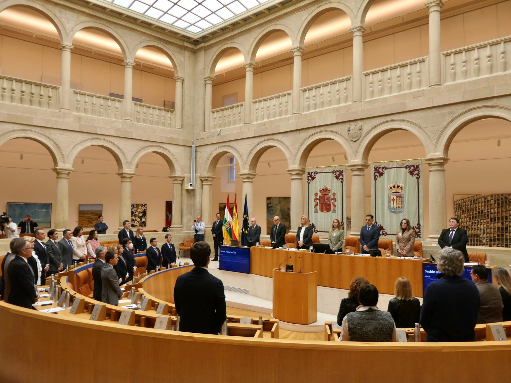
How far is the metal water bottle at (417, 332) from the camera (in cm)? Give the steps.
Endpoints: (417, 322), (417, 342)
True size ≈ 16.7 cm
Apparent size = 342 − 322 = 20 px
Focal length ≈ 390 px
Distance = focal length × true size / apparent size = 390 × 16.7 / 20 = 325.6 cm
